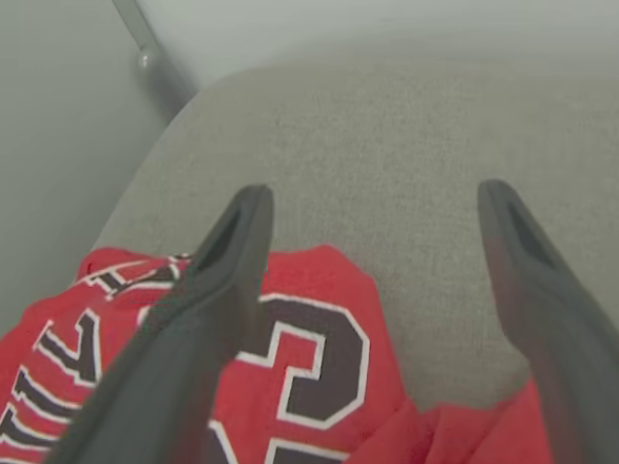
Query: Now determine: the spot at x=159, y=75 or the spot at x=558, y=63, which is farther from the camera?
Result: the spot at x=159, y=75
Query: Going by depth from the camera, is the spot at x=49, y=394 the nearer one relative to the spot at x=129, y=432?
Result: no
Query: I need the depth offset of the spot at x=35, y=193 relative to the spot at x=337, y=378, please. A rough figure will do.
Result: 31 centimeters
Query: please estimate depth for the spot at x=58, y=330
A rough figure will do.
Result: 24 centimeters
Query: I'm wondering how far the spot at x=337, y=378 is from the spot at x=129, y=432. A rough figure will do.
Result: 14 centimeters
Query: If you measured straight from the spot at x=35, y=193 to the spot at x=159, y=75 with a ruler, what would you get? A rough figure will do.
Result: 21 centimeters
